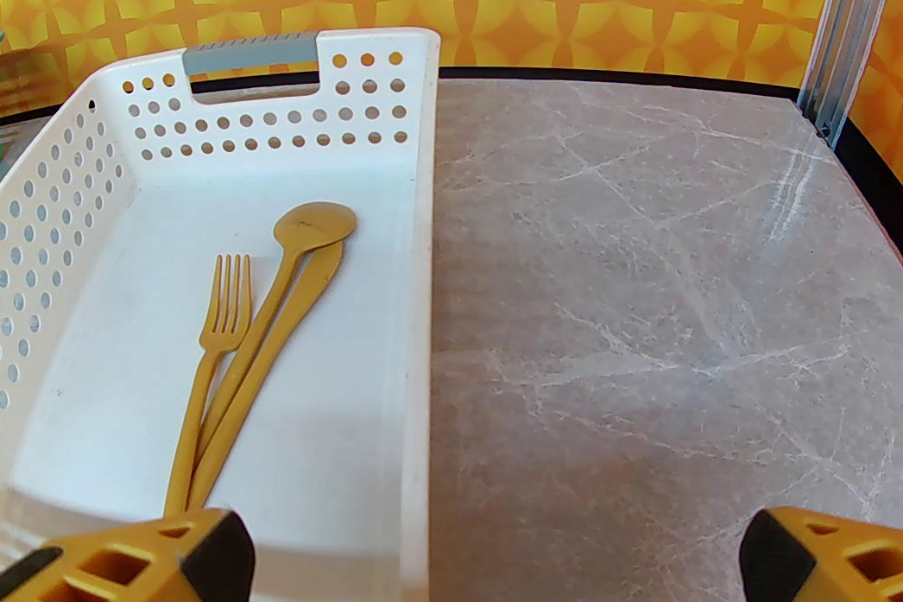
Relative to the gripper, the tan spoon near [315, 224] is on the left.
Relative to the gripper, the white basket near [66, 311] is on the left.
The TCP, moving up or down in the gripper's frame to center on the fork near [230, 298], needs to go 5.1 cm down.
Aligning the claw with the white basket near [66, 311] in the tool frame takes 21.6 cm left and 5.2 cm down.
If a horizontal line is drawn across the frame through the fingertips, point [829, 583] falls below it.
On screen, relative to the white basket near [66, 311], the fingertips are lower.
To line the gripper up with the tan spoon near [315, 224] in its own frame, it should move 8.6 cm left and 3.5 cm down.
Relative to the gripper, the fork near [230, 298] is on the left.
